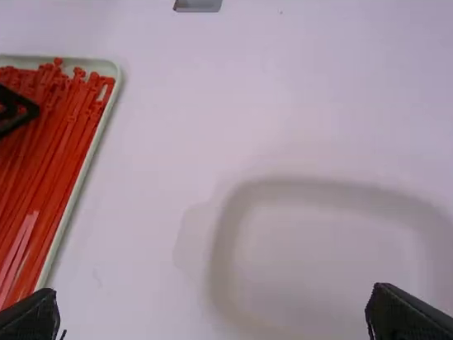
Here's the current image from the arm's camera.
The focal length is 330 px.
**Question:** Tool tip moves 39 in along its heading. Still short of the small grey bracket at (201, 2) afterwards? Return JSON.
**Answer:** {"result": false}

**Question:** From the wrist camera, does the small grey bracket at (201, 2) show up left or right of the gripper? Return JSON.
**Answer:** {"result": "left"}

